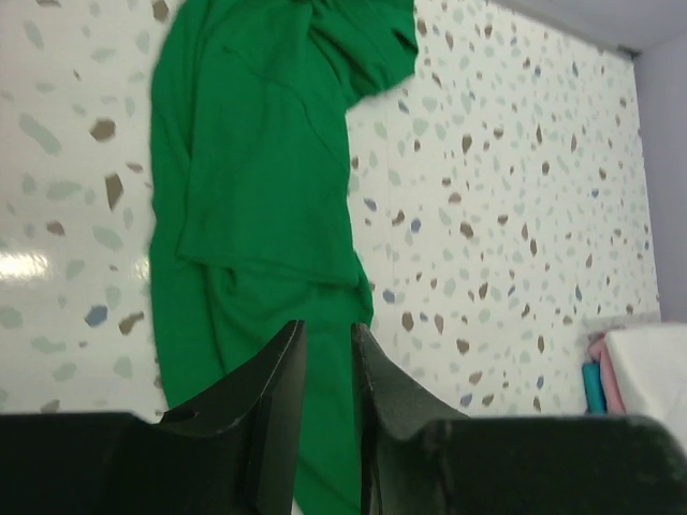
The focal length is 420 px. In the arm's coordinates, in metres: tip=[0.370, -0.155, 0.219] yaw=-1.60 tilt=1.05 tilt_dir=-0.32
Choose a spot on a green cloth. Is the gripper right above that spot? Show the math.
Green cloth: at (259, 79)
Going straight down, the gripper lands at: (220, 324)
Gap right in the picture ≈ 0.021 m
Gap up in the picture ≈ 0.204 m
Picture right, in the arm's axes = (cos(yaw), sin(yaw)) = (cos(-1.60), sin(-1.60)) = (-0.029, -1.000)
Picture up, in the arm's axes = (-sin(yaw), cos(yaw)) = (1.000, -0.029)
Move = gap right × picture right + gap up × picture up = 0.021 × (-0.029, -1.000) + 0.204 × (1.000, -0.029) = (0.203, -0.027) m
New position = tip + move = (0.370, -0.155) + (0.203, -0.027) = (0.573, -0.182) m
Distance to move = √(0.203² + (-0.027)²) = 0.205 m
Lined up (within 0.02 m)? 0.205 ≥ 0.02, so no
